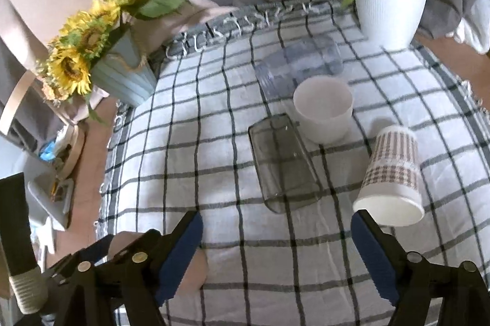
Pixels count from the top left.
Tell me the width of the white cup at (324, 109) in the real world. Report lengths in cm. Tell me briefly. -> Maybe 6.5 cm.
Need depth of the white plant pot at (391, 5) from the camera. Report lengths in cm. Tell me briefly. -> Looks like 24.7 cm.
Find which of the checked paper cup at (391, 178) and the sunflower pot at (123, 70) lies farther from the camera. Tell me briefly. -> The sunflower pot is deeper.
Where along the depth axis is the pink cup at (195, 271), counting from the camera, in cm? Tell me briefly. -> 21.0 cm from the camera.
